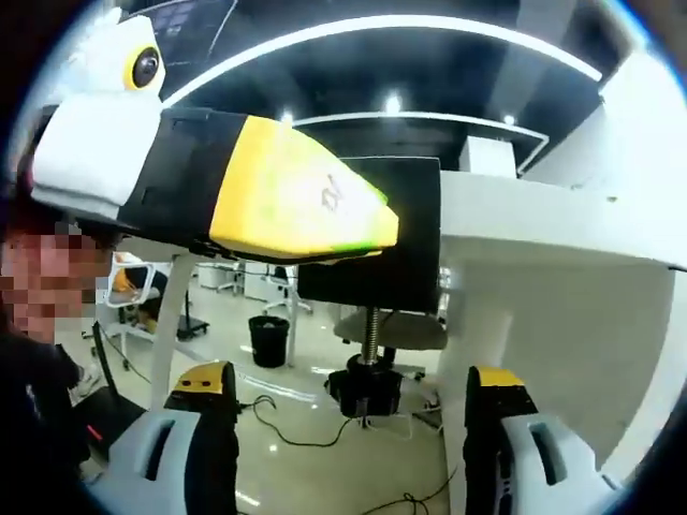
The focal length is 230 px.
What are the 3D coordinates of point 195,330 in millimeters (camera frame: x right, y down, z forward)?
(-1326, 614, 1499)

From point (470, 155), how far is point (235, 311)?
366.7cm

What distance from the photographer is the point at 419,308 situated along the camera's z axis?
70 mm

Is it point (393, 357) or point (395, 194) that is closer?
point (395, 194)

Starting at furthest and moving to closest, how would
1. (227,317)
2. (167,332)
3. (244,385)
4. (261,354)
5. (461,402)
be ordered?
1. (227,317)
2. (261,354)
3. (244,385)
4. (461,402)
5. (167,332)

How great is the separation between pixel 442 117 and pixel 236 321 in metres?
3.53

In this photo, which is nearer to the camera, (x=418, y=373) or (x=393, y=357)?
(x=393, y=357)

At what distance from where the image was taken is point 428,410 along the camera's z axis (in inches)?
33.68

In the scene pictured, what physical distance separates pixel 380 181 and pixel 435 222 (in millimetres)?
23

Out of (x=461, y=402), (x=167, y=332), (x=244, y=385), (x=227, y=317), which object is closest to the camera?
(x=167, y=332)

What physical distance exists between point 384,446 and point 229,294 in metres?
3.29

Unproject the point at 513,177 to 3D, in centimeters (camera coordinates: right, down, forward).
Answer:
(227.9, -114.8, 249.6)

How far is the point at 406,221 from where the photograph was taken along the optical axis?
7.1 cm

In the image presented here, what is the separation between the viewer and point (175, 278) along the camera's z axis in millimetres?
444

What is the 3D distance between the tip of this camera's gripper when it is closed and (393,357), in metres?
1.04

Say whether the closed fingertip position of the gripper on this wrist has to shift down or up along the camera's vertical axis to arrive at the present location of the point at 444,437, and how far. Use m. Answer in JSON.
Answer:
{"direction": "down", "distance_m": 0.677}

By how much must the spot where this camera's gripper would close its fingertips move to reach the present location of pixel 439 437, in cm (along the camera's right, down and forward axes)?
(34.2, 68.2, 53.8)

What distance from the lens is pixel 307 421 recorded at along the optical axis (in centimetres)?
77.2

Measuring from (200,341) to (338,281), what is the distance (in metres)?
1.82

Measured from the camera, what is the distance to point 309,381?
44.24 inches

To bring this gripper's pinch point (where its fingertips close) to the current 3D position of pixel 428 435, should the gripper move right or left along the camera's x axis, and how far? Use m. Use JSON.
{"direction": "right", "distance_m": 0.300}

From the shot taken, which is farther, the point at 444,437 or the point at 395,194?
the point at 444,437

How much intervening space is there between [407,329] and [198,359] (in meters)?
1.26

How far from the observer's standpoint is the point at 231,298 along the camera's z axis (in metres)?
2.92

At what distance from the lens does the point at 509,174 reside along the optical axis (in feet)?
8.23

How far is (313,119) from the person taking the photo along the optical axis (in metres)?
2.88

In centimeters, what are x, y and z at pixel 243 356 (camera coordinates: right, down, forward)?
(-74.0, 66.2, 128.8)
